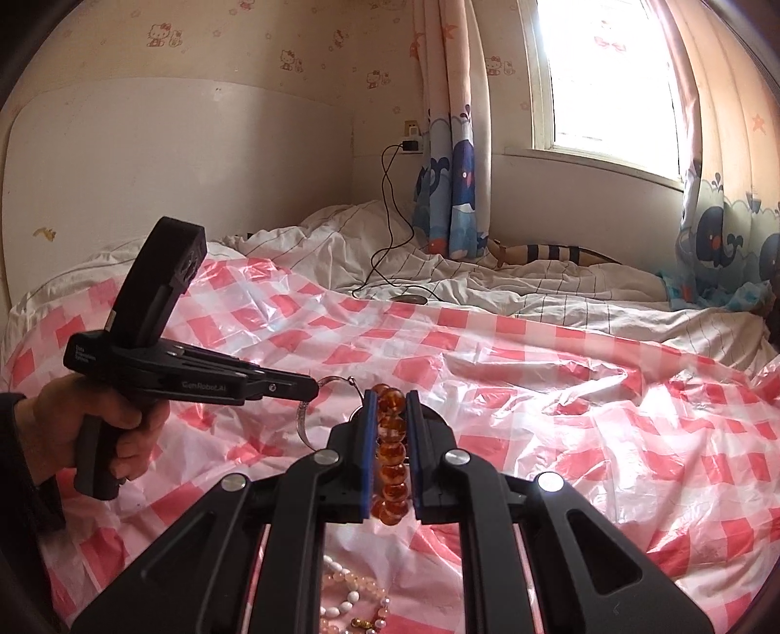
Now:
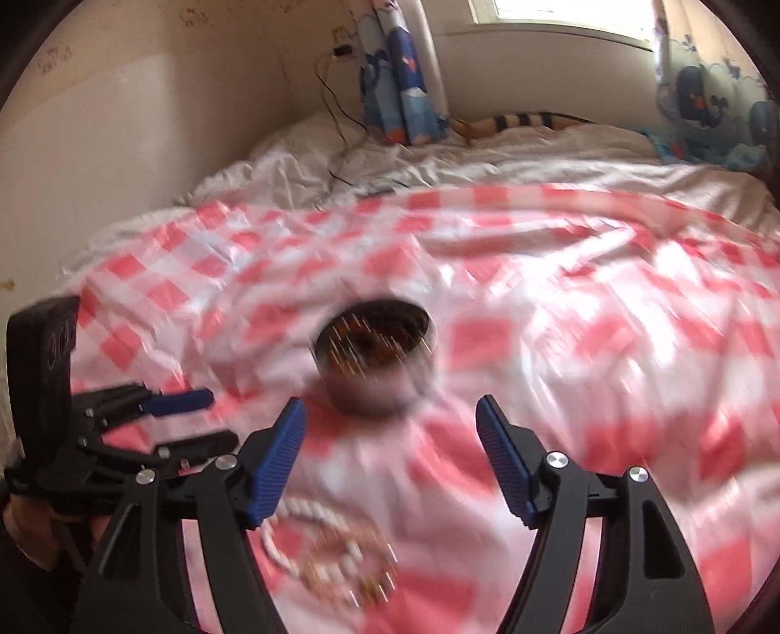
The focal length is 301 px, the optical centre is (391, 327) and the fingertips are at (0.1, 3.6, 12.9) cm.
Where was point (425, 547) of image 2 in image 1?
[415, 600]
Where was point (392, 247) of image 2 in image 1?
[421, 357]
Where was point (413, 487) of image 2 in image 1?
[412, 552]
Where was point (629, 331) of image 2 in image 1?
[602, 461]
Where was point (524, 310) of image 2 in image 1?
[520, 433]
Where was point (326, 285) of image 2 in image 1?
[357, 374]
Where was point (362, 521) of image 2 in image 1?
[365, 570]
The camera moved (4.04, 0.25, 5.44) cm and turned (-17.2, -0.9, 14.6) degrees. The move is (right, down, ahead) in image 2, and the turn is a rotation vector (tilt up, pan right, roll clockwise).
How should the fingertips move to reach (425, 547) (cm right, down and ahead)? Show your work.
In image 1: (415, 600)
Lens distortion: too large to triangulate
Estimated depth ~ 13.7 cm
Right of the camera ~ 1.9 cm
Down from the camera ~ 12.6 cm
From the fingertips = (right, down, depth) - fingertips = (1.9, 12.6, 13.7) - (0.1, 3.6, 12.9) = (1.8, 9.0, 0.8) cm
Between the fingers? no
